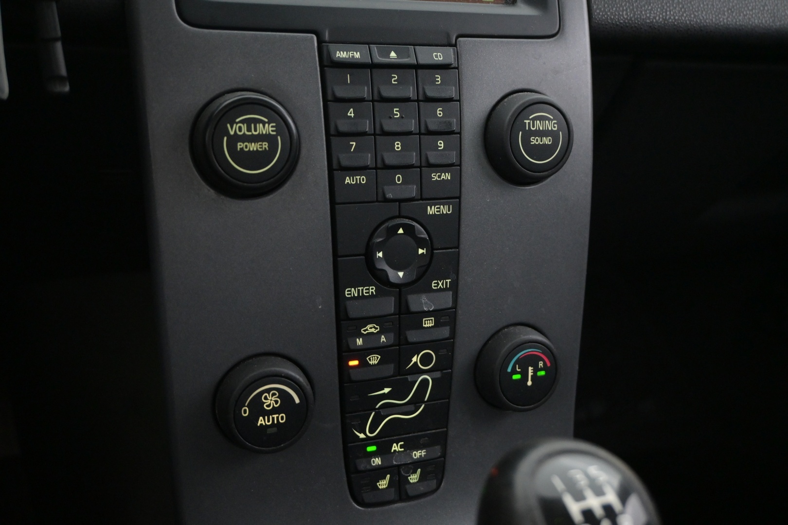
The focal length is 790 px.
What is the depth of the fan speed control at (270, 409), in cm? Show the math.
Opposite edges: (215, 403), (313, 403)
Physical size ≈ 4.3 cm
Size in the image = 313 - 215 = 98 px
Distance from the camera = focal length · physical size / size in the image = 790 · 4.3 / 98 = 34.7 cm
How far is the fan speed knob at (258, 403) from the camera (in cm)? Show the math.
Opposite edges: (215, 403), (313, 403)
Physical size ≈ 4.3 cm
Size in the image = 313 - 215 = 98 px
Distance from the camera = focal length · physical size / size in the image = 790 · 4.3 / 98 = 34.7 cm
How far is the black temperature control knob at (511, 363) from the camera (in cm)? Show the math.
Opposite edges: (516, 325), (516, 410)
Physical size ≈ 4.2 cm
Size in the image = 410 - 325 = 85 px
Distance from the camera = focal length · physical size / size in the image = 790 · 4.2 / 85 = 39.0 cm
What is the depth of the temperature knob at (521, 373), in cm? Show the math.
Opposite edges: (517, 325), (517, 410)
Physical size ≈ 4.2 cm
Size in the image = 410 - 325 = 85 px
Distance from the camera = focal length · physical size / size in the image = 790 · 4.2 / 85 = 39.0 cm
